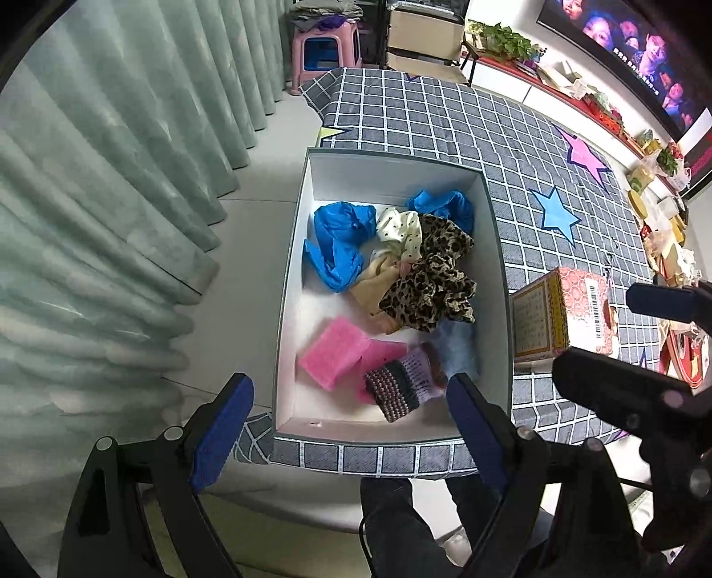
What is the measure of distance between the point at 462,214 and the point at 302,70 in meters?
1.386

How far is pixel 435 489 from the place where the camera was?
0.694 metres

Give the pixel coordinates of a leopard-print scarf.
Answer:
(436, 279)

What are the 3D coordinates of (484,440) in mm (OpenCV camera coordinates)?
(44, 45, 74)

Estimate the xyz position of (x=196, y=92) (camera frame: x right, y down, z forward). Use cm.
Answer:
(-47.4, -64.9, 55.2)

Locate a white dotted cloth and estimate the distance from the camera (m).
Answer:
(400, 226), 0.279 m

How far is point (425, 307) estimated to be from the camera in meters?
0.228

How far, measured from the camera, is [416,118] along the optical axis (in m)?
0.405

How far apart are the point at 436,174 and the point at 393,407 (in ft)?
0.837

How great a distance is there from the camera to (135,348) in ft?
1.844

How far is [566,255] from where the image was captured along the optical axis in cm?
34.7

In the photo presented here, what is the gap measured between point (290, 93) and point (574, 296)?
1619mm

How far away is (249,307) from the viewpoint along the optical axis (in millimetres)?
864

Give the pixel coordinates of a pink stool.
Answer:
(324, 48)

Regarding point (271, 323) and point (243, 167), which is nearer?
point (271, 323)

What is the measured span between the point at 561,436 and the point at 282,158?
49.68 inches

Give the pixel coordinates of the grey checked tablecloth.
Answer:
(445, 119)

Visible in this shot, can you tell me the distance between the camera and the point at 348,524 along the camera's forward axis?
0.655m

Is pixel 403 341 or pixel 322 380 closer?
pixel 322 380

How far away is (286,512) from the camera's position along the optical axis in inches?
26.08
